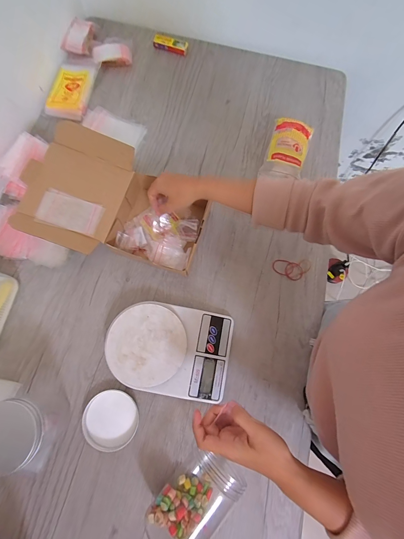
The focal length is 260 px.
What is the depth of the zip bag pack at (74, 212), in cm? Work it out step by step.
Endpoints: (39, 202), (98, 223)
True span ~ 11.2 cm
Span in pixels = sqrt((98 - 39)**2 + (223 - 202)**2) = 63 px
Depth = focal length * true span / span in pixels = 260 * 11.2 / 63 = 46.2 cm
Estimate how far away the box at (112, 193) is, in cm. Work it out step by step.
Endpoints: (23, 169), (200, 233)
True span ~ 35.4 cm
Span in pixels = sqrt((200 - 23)**2 + (233 - 169)**2) = 188 px
Depth = focal length * true span / span in pixels = 260 * 35.4 / 188 = 49.0 cm
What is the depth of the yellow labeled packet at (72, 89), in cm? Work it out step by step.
Endpoints: (80, 57), (62, 118)
True span ~ 14.9 cm
Span in pixels = sqrt((80 - 62)**2 + (118 - 57)**2) = 64 px
Depth = focal length * true span / span in pixels = 260 * 14.9 / 64 = 60.5 cm
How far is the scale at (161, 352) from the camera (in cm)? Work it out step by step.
Endpoints: (104, 340), (228, 363)
True span ~ 22.1 cm
Span in pixels = sqrt((228 - 104)**2 + (363 - 340)**2) = 126 px
Depth = focal length * true span / span in pixels = 260 * 22.1 / 126 = 45.6 cm
